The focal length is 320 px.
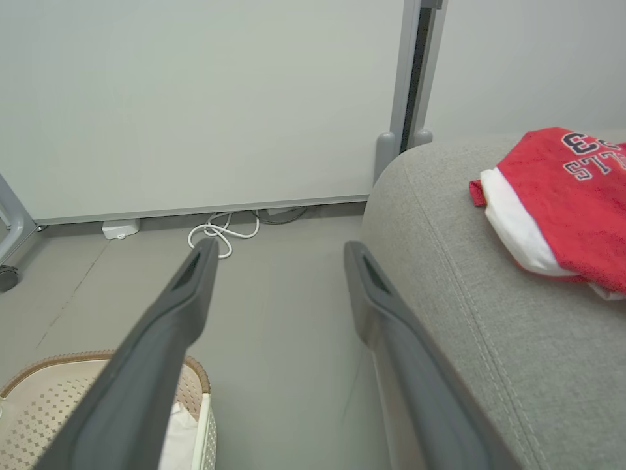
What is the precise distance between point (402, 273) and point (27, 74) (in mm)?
786

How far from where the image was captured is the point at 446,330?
25.0cm

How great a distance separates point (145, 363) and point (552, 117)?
0.90 m

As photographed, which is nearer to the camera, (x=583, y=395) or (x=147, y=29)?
(x=583, y=395)

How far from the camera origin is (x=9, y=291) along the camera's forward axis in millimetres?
694

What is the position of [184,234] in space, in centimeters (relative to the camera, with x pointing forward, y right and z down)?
(84.2, -35.4, -0.3)

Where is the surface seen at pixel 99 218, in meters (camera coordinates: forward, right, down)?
(0.800, -0.575, -0.045)

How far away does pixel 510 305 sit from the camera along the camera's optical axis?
0.23 meters

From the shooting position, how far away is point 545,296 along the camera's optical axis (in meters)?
0.23

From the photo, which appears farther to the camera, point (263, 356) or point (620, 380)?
point (263, 356)

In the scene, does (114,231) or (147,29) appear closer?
(147,29)

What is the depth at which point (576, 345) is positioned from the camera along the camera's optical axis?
0.654 feet

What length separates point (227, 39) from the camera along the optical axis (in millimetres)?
565

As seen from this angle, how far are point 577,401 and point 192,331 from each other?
21.3 cm

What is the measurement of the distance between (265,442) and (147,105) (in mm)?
662

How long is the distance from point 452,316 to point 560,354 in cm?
6.9

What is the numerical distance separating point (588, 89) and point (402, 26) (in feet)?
1.39

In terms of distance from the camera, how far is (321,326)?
2.041ft

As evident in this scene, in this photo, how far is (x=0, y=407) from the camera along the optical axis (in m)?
0.36

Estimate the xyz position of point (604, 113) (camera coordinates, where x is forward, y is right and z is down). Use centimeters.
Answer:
(70.7, 62.8, -26.3)

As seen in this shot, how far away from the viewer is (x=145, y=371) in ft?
0.20

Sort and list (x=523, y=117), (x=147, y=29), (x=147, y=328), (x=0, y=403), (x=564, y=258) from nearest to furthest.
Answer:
1. (x=147, y=328)
2. (x=564, y=258)
3. (x=0, y=403)
4. (x=147, y=29)
5. (x=523, y=117)

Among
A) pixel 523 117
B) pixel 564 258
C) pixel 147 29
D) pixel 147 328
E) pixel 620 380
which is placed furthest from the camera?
pixel 523 117
